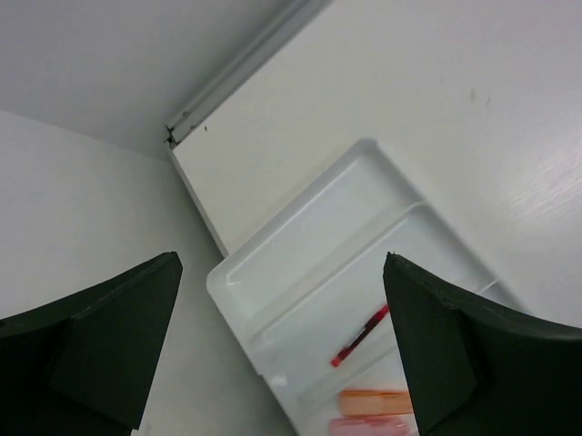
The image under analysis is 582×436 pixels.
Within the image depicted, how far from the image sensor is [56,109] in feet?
1.50

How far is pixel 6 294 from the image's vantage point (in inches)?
11.84

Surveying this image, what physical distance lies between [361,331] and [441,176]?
0.19 meters

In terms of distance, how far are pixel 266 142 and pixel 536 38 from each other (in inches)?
12.50

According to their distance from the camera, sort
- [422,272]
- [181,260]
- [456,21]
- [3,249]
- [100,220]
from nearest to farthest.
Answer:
[422,272], [3,249], [456,21], [100,220], [181,260]

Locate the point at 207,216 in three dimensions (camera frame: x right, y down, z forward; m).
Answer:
(-0.123, -0.003, 0.508)

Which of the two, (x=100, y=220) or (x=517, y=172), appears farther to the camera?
(x=100, y=220)

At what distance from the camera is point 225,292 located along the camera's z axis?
1.504ft

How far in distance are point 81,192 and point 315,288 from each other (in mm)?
312

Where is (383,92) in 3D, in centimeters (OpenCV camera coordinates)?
(10.5, -15.0, 42.0)

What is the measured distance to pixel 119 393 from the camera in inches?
3.96

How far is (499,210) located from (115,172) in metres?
0.50

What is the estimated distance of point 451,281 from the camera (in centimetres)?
36.9

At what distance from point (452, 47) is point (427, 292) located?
0.39 meters

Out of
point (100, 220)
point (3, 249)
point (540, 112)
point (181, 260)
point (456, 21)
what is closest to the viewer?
point (3, 249)

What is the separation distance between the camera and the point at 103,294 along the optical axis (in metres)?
0.10

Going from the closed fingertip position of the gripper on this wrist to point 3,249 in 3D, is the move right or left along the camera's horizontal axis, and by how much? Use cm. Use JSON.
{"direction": "left", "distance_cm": 25.7}

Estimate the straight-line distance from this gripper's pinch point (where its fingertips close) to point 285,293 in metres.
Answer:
0.30

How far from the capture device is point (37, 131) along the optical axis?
1.451 ft

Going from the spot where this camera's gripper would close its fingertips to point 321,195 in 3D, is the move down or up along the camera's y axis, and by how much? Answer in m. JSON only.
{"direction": "up", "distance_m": 0.046}

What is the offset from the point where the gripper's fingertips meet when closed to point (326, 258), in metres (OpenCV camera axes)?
(0.045, 0.029, 0.278)

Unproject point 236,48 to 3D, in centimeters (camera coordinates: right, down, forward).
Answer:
(-8.5, -25.2, 52.5)

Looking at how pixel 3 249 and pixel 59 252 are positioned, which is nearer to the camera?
pixel 3 249

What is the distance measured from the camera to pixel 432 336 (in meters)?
0.10

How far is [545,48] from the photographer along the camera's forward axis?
1.175 feet

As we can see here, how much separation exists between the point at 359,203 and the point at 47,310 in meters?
0.36
